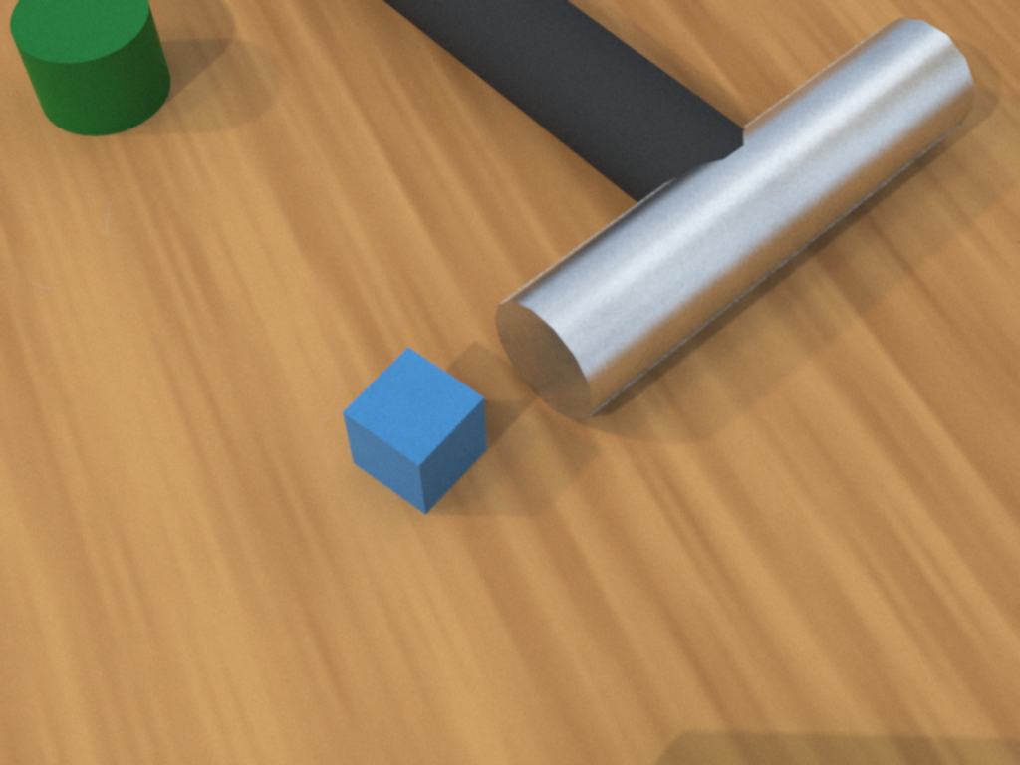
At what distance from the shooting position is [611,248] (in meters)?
0.26

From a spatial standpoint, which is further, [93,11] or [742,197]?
[93,11]

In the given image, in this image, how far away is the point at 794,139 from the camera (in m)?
0.27

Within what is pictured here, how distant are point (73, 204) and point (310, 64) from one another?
2.50 inches

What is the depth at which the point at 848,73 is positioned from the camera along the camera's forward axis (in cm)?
28.0

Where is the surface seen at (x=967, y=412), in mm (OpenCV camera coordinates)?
(88, 6, 266)

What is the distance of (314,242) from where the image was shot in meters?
0.29

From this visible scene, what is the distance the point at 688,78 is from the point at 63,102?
13.9 centimetres

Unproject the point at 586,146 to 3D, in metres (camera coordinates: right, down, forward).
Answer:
(0.016, -0.049, 0.287)

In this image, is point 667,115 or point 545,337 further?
point 667,115

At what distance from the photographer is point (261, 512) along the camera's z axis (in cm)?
25.6

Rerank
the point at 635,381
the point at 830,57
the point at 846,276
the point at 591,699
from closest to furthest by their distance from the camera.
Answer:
1. the point at 591,699
2. the point at 635,381
3. the point at 846,276
4. the point at 830,57

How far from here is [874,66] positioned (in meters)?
0.28

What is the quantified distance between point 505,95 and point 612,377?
8.2 centimetres

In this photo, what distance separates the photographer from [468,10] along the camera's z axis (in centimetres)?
29.8

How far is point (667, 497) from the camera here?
10.11 inches

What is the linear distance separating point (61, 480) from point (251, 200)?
0.07 m
